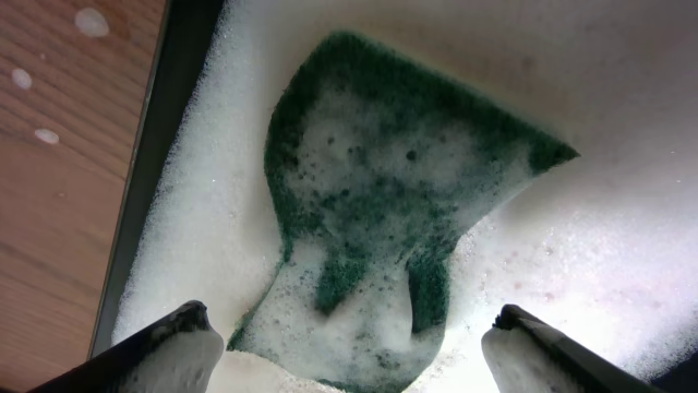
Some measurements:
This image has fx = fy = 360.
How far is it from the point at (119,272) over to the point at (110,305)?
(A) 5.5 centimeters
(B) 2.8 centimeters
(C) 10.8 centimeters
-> (B) 2.8 centimeters
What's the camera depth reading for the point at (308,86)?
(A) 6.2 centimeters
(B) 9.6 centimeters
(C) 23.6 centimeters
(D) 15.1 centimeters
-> (B) 9.6 centimeters
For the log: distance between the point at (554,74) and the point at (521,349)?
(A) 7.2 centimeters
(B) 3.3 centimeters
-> (A) 7.2 centimeters
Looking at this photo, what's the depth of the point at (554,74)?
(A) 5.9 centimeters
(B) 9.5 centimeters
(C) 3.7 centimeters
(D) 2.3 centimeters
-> (B) 9.5 centimeters
